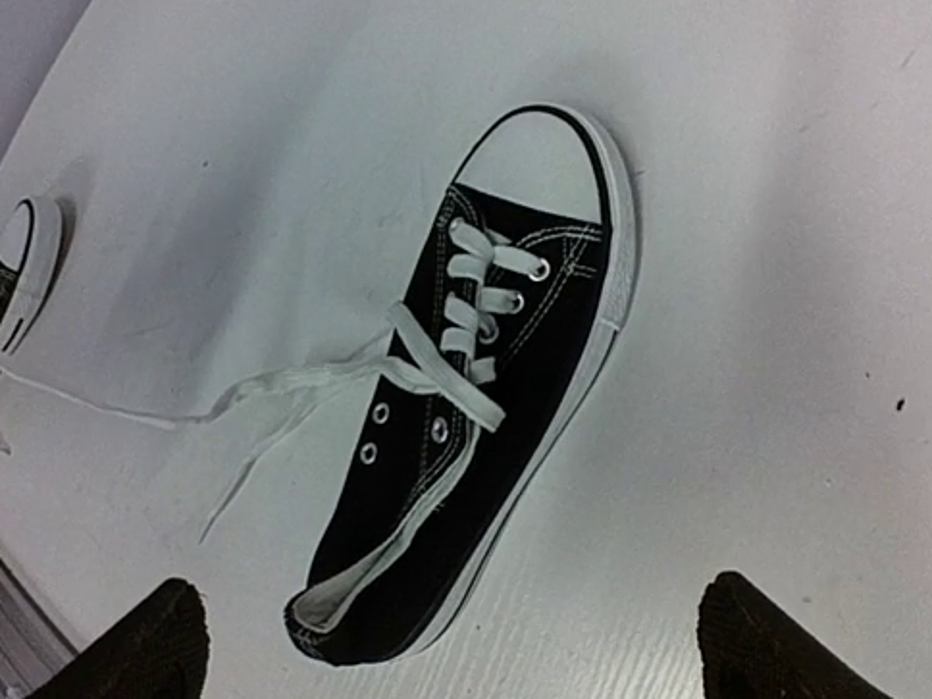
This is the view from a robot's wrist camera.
**How far the fingers are from the shoe seen at (520, 284)?
[A] 29 centimetres
[B] 48 centimetres
[C] 18 centimetres**
C

